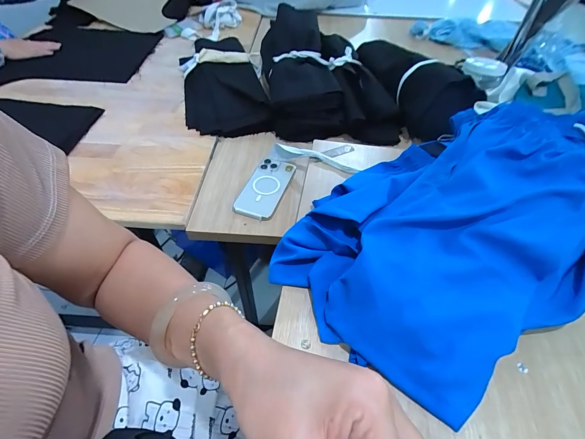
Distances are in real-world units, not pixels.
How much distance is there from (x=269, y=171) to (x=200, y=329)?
0.464 metres

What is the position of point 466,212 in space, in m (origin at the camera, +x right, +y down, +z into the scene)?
(0.230, -0.009, 0.405)

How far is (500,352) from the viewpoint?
345 mm

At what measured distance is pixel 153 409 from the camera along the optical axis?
1.028 feet

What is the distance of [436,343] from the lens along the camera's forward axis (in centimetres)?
34.5

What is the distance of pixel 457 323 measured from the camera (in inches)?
13.90

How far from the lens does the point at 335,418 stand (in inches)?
5.50

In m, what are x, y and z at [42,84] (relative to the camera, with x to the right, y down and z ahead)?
(-0.669, -0.362, 0.818)

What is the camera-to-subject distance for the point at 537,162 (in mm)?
444

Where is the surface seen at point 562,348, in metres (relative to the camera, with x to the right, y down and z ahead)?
(0.331, 0.159, 0.375)

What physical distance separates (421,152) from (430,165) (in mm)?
32

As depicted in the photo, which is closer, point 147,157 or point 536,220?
point 536,220

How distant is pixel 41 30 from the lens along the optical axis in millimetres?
1099

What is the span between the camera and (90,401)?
28.5cm

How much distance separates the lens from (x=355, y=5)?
4.362ft

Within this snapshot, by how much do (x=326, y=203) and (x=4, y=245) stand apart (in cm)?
35.6

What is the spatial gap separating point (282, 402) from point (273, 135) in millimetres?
656

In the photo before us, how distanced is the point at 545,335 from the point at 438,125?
0.476 metres

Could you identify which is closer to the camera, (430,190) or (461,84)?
(430,190)

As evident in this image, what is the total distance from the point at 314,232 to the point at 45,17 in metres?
1.352

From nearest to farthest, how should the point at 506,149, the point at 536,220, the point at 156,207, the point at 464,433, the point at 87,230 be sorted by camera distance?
the point at 87,230 < the point at 464,433 < the point at 536,220 < the point at 506,149 < the point at 156,207

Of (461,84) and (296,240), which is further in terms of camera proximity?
(461,84)

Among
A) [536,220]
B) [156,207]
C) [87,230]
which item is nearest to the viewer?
[87,230]
